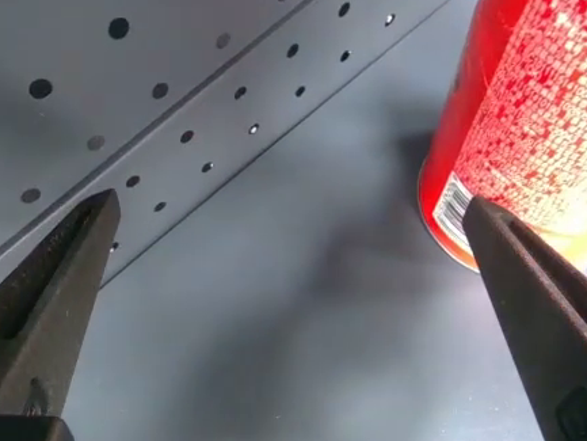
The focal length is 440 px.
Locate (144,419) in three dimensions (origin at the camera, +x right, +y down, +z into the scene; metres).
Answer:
(-0.055, 0.074, 0.158)

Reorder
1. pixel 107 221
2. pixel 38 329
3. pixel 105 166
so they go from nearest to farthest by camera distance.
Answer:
pixel 38 329, pixel 107 221, pixel 105 166

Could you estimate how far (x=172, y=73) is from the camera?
0.142m

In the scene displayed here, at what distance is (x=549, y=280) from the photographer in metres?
0.095

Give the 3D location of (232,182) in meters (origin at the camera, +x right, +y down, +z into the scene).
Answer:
(-0.026, -0.016, 0.189)

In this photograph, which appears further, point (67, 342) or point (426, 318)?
point (426, 318)

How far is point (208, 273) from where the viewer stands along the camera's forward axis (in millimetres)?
176

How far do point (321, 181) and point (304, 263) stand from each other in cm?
3.6

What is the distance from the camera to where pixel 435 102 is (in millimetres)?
192

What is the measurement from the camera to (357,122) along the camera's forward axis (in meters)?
0.193

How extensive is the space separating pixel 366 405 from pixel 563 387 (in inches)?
3.04

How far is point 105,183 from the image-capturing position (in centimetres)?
15.2

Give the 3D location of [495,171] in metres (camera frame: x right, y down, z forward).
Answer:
(0.053, -0.013, 0.123)

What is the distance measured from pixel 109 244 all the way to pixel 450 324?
0.116 metres

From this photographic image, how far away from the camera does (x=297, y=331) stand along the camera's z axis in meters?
0.163

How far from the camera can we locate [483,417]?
5.77 inches

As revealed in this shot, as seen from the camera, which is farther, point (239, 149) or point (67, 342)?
point (239, 149)

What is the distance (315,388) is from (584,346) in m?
0.094

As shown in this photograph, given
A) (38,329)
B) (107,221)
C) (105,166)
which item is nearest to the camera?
(38,329)

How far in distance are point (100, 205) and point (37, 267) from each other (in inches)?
1.05

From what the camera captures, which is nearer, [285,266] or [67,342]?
[67,342]

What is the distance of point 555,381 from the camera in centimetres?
8.9

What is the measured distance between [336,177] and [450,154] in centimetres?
5.6
